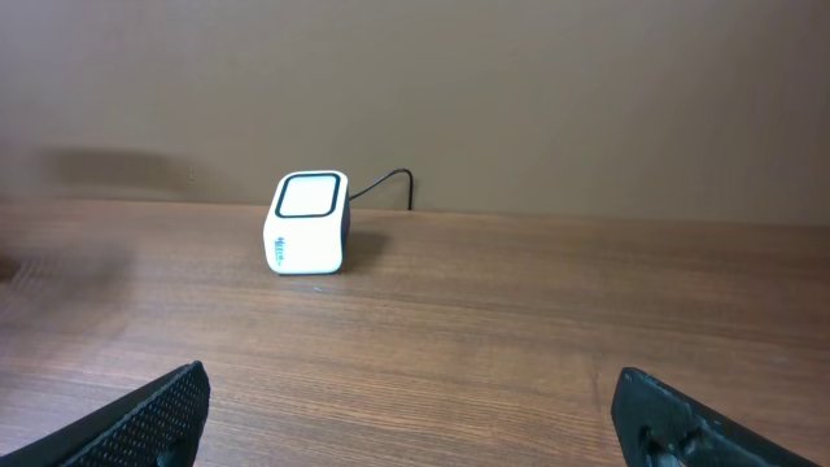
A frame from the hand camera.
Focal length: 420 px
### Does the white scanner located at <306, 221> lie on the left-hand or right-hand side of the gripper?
left

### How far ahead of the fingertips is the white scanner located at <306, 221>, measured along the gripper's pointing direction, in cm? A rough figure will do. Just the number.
37

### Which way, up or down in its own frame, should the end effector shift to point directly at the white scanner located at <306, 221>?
down

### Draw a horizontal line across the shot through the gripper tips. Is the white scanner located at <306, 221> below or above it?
above

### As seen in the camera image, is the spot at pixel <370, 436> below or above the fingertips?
below

